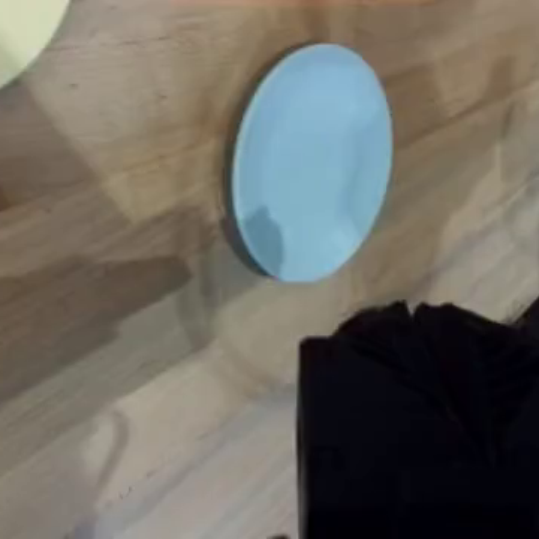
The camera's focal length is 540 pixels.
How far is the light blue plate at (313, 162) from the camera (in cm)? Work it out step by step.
Physical size ≈ 11.2 cm
Opposite edges: (306, 281), (312, 46)
Apparent size = √((312 - 306)² + (281 - 46)²) = 235 px
Depth = focal length · physical size / apparent size = 540 · 11.2 / 235 = 25.7 cm
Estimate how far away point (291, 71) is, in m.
0.239
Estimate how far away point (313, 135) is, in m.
0.264
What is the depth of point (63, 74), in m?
0.177
